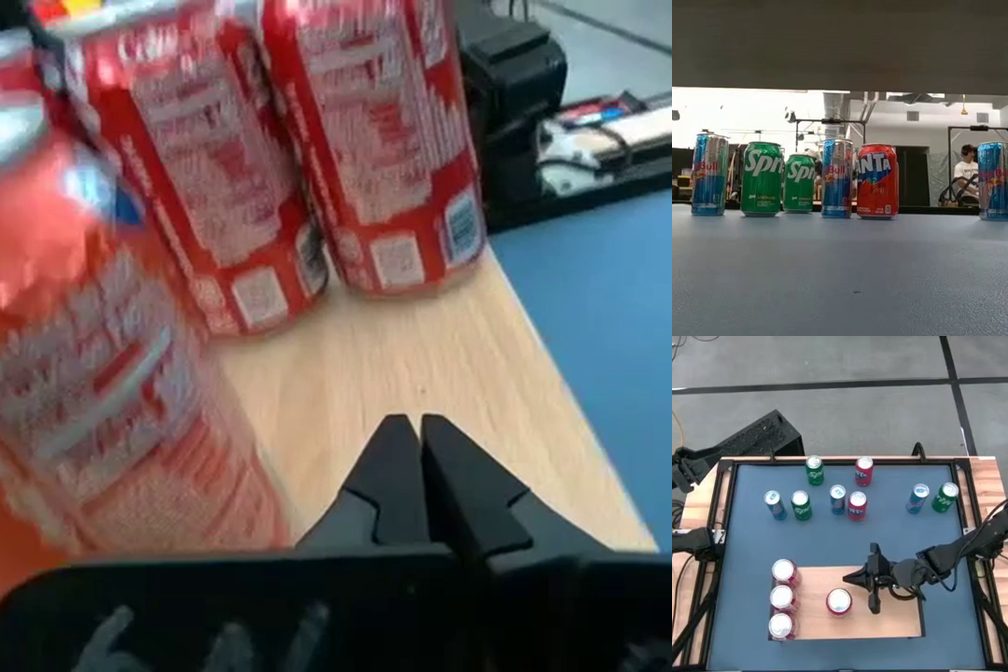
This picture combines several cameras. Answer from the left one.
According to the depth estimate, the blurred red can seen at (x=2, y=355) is 7.6 centimetres from the camera.
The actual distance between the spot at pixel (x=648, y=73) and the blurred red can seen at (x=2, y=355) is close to 363.8 centimetres.
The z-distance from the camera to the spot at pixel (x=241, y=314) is 23.3 centimetres.
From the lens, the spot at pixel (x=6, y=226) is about 7.7 centimetres away.
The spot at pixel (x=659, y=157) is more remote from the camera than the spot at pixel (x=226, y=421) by 43.9 centimetres.
